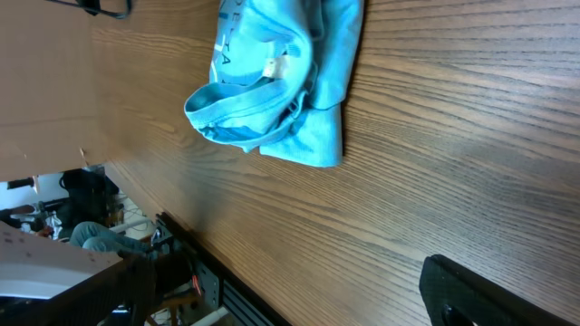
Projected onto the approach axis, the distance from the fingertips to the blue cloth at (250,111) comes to 20.1 cm.
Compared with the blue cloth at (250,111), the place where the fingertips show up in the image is lower.
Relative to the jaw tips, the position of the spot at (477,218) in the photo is higher.
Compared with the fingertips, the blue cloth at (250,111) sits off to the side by 3.6 cm to the left.
